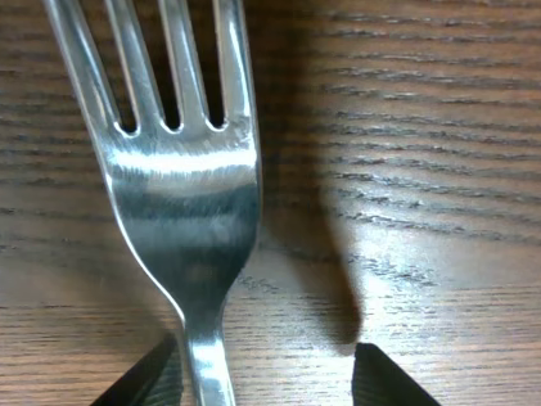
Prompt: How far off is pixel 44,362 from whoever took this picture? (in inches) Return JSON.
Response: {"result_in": 3.6}

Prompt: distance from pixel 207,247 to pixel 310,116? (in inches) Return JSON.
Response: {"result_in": 1.2}

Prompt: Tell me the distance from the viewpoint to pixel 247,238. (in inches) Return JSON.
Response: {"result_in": 3.1}

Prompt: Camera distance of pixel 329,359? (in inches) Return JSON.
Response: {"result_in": 4.0}

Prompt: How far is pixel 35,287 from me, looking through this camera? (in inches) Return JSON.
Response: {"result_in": 3.2}

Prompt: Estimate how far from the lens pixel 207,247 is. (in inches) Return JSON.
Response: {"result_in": 3.1}

